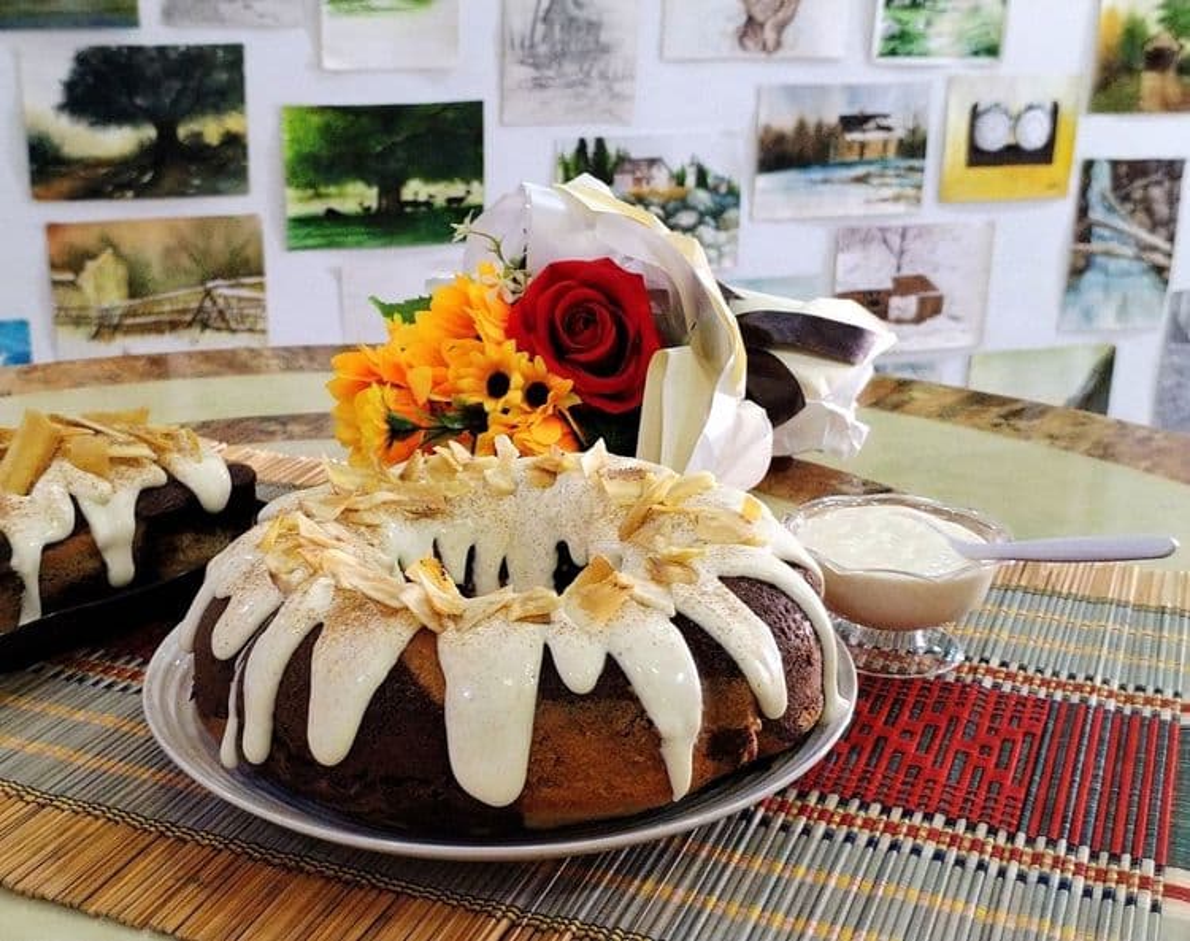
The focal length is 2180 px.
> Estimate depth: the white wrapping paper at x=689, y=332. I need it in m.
1.166
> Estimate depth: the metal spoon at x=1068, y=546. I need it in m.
1.016
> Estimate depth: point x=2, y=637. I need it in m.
0.967
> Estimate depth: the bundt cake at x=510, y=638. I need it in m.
0.829
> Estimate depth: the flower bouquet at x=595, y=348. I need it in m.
1.118
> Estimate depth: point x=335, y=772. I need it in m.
0.833
